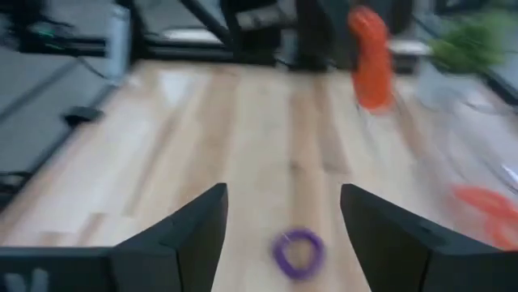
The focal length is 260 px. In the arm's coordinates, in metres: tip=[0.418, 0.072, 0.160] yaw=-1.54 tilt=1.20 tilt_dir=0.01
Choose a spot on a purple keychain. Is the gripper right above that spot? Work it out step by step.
Purple keychain: at (299, 251)
Where the gripper would land: below the picture
Error right in the picture ≈ 0.037 m
Error up in the picture ≈ 0.058 m
Picture right, in the arm's axes = (cos(yaw), sin(yaw)) = (cos(-1.54), sin(-1.54)) = (0.031, -1.000)
Picture up, in the arm's axes = (-sin(yaw), cos(yaw)) = (1.000, 0.031)
Move = error right × picture right + error up × picture up = 0.037 × (0.031, -1.000) + 0.058 × (1.000, 0.031) = (0.059, -0.035) m
Goal = tip + move = (0.418, 0.072) + (0.059, -0.035) = (0.477, 0.037) m
Length of the move = √(0.059² + (-0.035)²) = 0.069 m
Lined up (within 0.02 m)? 0.069 ≥ 0.02, so no
